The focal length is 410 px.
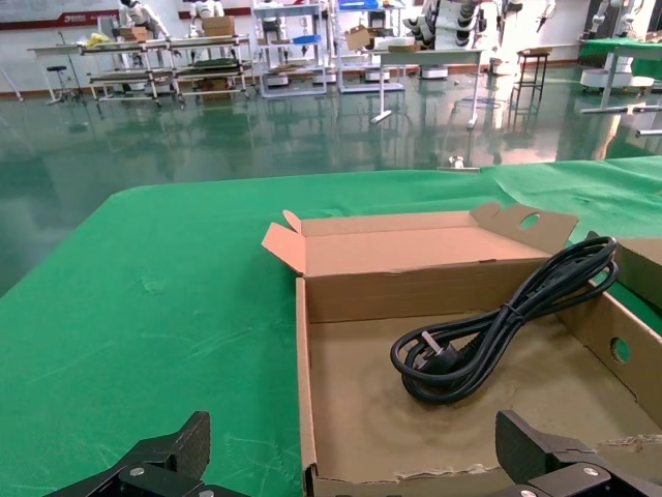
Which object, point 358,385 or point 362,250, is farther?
point 362,250

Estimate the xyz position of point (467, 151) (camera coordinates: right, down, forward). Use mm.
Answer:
(1022, -698, 2981)

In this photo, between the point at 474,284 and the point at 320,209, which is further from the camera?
the point at 320,209

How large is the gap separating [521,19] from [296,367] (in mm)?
5008

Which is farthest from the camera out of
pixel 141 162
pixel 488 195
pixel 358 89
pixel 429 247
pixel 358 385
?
pixel 358 89

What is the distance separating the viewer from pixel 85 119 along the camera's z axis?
175.42 inches

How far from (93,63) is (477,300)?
5.763 meters

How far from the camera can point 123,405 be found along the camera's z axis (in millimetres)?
306

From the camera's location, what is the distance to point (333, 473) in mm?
252

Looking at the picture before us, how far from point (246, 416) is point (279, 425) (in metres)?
0.026

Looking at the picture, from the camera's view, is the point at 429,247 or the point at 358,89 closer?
the point at 429,247

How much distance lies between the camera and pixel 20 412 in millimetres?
304

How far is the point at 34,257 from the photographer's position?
6.810 ft

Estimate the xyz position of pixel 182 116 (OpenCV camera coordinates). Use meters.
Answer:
(-1.582, -1.411, 4.389)

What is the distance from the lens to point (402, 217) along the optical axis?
53.3 cm

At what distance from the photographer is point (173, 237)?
0.537 metres

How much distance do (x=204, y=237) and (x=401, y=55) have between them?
2937mm

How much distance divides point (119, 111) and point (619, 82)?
540.8cm

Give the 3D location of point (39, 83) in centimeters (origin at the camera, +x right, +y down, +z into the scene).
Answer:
(-355.5, -201.0, 494.6)

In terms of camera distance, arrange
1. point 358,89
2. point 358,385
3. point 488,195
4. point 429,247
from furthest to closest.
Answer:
point 358,89 → point 488,195 → point 429,247 → point 358,385

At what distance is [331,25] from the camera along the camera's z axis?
4.345m

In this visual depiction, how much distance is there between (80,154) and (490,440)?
4.022m

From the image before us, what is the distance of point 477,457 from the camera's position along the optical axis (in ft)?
0.844
